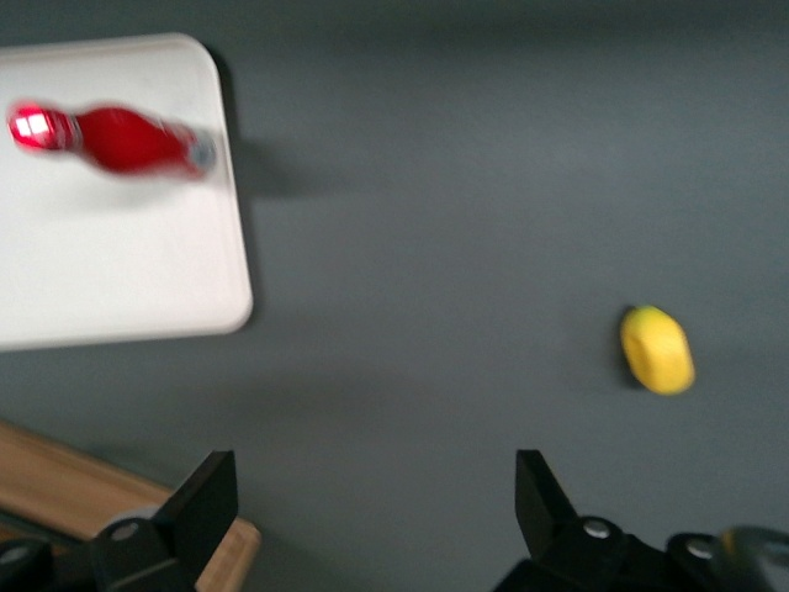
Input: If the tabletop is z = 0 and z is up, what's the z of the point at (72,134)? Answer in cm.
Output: 16.0
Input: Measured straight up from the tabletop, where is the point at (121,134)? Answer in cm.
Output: 12.5
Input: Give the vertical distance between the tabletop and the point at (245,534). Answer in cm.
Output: 1.7
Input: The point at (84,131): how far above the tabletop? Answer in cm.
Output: 14.8
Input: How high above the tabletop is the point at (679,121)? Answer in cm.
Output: 0.0
